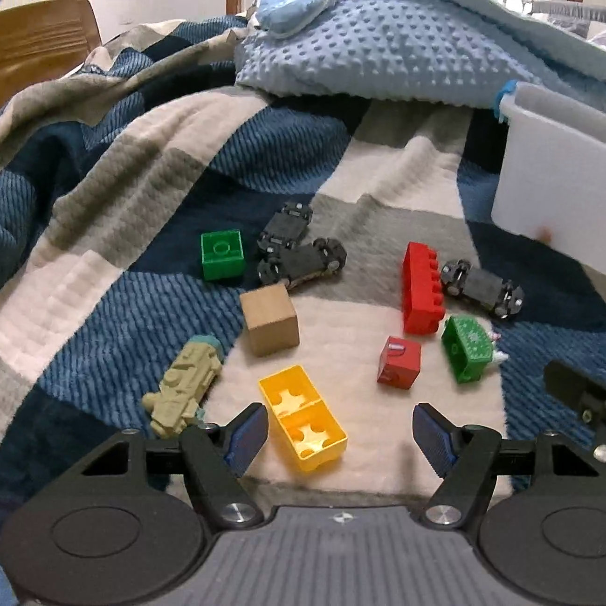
Question: which is tinier in reality, the wooden cube at 270,320 or the small red cube at 399,362?
Answer: the small red cube

Question: Which direction, right or left, would a robot push the small red cube at 399,362 to get it to the tan toy tank at 183,391?
Answer: left

Question: When the yellow brick at 303,417 is moved to the white plastic bin at 595,205, does it go right or left in the photo?
Answer: right

Question: To bring the white plastic bin at 595,205 to the green brick at 222,254, should the robot move it toward the left or the right side of the image?
Answer: left

Question: Imagine someone sliding the tan toy tank at 183,391 over to the long red brick at 421,289. Right or left, in the image?
Answer: right

Question: Horizontally in the photo, is the path from the yellow brick at 303,417 to the green toy at 468,347 to the right or to the left?
Answer: right

Question: Along the camera's depth axis, is the tan toy tank at 183,391 closer or farther than the white plastic bin at 595,205?
Answer: closer

